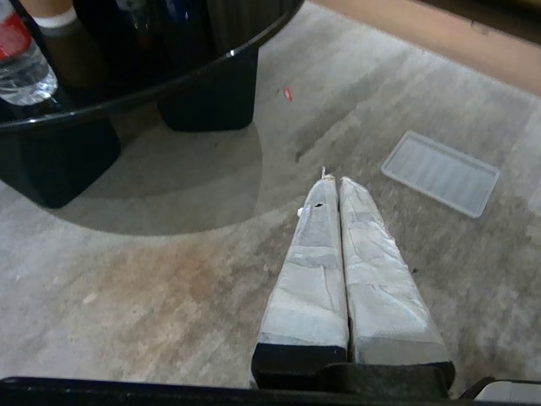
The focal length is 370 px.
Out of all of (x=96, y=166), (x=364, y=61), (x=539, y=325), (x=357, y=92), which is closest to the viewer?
(x=539, y=325)

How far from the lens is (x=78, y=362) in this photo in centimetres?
70.7

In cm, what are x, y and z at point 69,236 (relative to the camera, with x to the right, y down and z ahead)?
(-46.3, 7.8, 87.9)

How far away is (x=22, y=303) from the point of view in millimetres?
787

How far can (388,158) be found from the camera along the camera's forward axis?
3.175 ft

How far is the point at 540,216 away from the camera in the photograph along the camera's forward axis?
83.6 cm

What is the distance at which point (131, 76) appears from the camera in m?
0.504

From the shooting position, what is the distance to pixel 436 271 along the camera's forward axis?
0.768 metres

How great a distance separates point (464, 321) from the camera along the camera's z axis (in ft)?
2.306

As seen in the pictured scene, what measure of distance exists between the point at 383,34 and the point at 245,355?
4.081 feet

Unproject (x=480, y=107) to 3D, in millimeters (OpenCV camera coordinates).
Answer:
(655, -299, 1085)

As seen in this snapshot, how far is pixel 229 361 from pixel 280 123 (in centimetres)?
66.6

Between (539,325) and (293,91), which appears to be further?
(293,91)

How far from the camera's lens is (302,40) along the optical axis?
134.0 cm

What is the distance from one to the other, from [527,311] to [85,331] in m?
0.894

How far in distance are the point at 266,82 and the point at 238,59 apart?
2.241 feet

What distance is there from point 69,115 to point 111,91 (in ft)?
0.193

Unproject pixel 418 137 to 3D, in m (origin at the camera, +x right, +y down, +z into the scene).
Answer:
(0.423, -0.186, 1.010)

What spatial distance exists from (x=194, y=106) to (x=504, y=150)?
2.833 ft

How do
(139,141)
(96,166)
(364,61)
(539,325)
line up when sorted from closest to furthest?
(539,325), (96,166), (139,141), (364,61)

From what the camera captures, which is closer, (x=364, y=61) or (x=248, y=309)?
(x=248, y=309)

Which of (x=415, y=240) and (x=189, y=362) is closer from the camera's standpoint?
(x=189, y=362)

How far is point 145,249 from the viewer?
84.6 centimetres
